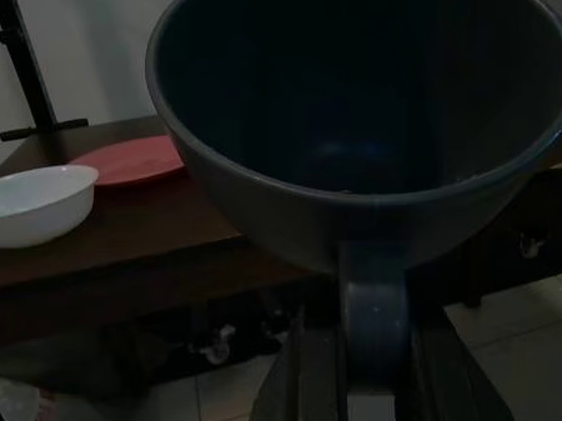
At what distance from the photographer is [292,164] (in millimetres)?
163

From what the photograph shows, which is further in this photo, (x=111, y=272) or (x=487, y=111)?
(x=111, y=272)

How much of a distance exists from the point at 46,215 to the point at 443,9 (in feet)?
1.470

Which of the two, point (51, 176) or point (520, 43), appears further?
point (51, 176)

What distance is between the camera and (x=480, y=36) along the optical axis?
0.129 m

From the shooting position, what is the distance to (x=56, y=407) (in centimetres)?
102.7

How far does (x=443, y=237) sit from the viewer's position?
96 millimetres

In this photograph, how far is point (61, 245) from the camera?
0.509 meters

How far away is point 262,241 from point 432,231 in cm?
3.7

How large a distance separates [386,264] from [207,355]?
129.0 cm

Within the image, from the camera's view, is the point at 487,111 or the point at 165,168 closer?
the point at 487,111

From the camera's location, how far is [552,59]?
106 millimetres

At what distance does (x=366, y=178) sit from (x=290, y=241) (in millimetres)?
70

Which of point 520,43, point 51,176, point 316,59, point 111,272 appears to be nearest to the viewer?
point 520,43

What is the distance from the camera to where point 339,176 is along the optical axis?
0.164 meters

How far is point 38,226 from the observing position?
49.3 centimetres

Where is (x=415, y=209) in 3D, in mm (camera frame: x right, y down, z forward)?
(23, 0, 84)

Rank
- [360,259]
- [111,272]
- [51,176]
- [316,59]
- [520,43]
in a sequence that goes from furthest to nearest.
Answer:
1. [51,176]
2. [111,272]
3. [316,59]
4. [520,43]
5. [360,259]

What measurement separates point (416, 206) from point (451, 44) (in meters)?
0.074

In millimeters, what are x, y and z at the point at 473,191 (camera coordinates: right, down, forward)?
(33, -3, 85)

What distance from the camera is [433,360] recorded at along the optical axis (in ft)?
0.261

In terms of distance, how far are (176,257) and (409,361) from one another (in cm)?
40.4

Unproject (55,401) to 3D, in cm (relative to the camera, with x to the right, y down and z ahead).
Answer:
(-45.1, 38.4, 102.8)
